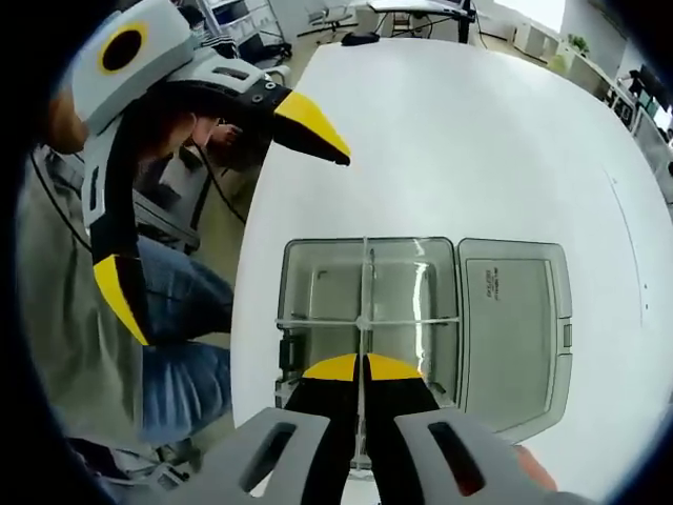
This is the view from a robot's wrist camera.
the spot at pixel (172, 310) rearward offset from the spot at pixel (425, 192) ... 7.6 centimeters.
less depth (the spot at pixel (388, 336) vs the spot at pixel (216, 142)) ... The spot at pixel (388, 336).
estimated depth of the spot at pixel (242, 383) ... 17.0 centimeters.
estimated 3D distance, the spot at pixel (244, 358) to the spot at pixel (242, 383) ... 2.7 centimeters.
